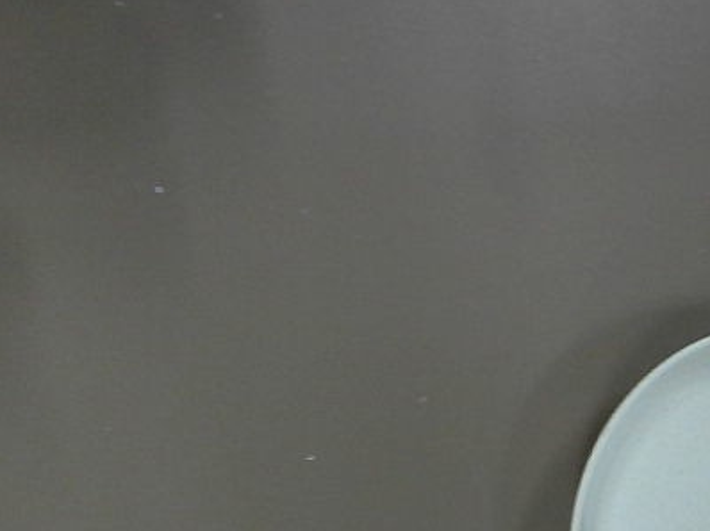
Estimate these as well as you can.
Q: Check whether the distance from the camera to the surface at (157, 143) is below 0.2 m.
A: No.
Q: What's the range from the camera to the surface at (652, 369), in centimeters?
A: About 38.8 cm.
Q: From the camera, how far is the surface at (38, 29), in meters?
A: It's about 0.342 m away.
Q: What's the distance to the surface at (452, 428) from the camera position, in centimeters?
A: Its depth is about 36.3 cm.
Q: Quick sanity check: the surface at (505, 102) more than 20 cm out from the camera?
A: Yes.
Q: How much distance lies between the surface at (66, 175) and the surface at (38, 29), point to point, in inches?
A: ~2.3 in
